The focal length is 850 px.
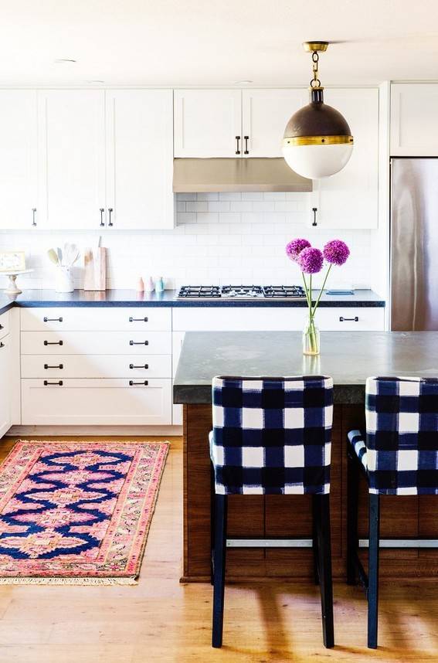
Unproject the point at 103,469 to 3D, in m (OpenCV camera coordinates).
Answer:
(-0.68, 0.82, 5.03)

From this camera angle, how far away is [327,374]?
3.38 m

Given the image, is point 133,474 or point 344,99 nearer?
point 133,474

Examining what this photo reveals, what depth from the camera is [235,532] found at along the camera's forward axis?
3.53 meters

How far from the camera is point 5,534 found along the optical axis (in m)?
4.05

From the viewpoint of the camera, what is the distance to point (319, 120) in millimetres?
3543

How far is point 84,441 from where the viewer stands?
5680mm

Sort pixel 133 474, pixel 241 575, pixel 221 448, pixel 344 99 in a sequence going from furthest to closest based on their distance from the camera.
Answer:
pixel 344 99 → pixel 133 474 → pixel 241 575 → pixel 221 448

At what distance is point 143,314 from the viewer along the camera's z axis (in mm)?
5711

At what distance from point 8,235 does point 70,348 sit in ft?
3.80

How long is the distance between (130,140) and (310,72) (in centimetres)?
134

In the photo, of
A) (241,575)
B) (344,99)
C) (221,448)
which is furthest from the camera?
(344,99)

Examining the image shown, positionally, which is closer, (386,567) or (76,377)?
(386,567)

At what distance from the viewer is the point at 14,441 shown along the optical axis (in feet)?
18.7

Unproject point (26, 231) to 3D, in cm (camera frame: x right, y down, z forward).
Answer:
(-142, -74, 630)

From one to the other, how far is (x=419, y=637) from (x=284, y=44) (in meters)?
2.93

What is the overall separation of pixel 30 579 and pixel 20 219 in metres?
3.05

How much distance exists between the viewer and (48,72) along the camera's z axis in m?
5.32

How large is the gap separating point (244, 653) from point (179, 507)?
1.49 m

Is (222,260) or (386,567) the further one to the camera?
(222,260)

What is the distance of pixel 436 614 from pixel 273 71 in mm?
3367

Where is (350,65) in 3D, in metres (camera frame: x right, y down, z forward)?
(0.78, -1.58, 5.05)

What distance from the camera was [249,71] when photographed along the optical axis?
5250mm
